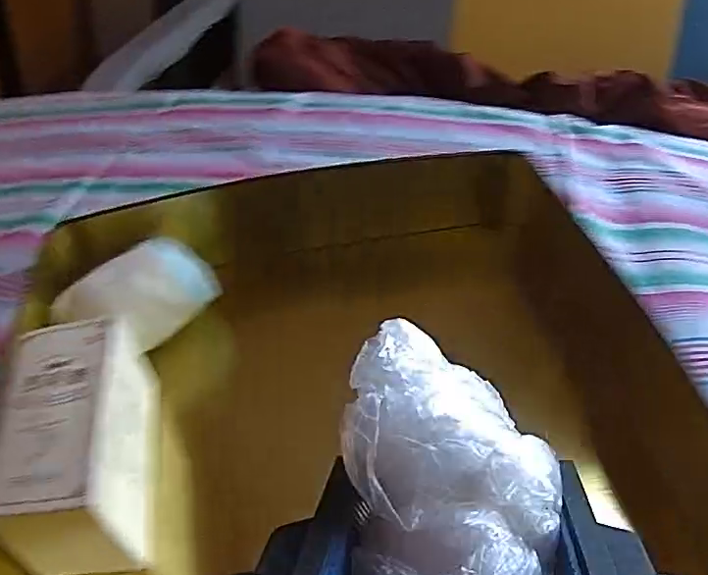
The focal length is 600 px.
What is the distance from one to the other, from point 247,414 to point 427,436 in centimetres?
18.6

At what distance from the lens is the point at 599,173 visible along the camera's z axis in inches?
16.65

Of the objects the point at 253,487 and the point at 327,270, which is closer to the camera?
the point at 253,487

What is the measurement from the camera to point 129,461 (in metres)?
0.224

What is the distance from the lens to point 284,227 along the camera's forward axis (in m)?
0.340

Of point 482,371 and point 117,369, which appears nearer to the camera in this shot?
point 117,369

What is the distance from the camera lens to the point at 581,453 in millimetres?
240

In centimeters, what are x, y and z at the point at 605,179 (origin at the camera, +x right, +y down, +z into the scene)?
(18.5, -8.3, 41.5)

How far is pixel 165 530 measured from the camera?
0.226 metres

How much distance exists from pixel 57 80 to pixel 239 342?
117.4 cm

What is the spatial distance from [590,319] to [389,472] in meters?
0.212

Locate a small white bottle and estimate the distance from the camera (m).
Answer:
(142, 284), 0.282 m

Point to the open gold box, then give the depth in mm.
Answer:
[652, 338], 224 mm

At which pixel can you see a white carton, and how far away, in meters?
[64, 416], 0.207 meters

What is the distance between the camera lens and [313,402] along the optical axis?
0.892 ft

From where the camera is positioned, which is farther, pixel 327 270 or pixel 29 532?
pixel 327 270

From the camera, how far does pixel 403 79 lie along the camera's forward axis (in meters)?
0.588

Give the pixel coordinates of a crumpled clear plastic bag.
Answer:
(446, 416)

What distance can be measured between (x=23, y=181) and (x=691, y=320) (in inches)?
20.11

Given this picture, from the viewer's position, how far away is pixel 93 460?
7.67 inches

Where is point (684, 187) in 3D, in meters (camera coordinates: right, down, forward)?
(0.245, -0.078, 0.397)
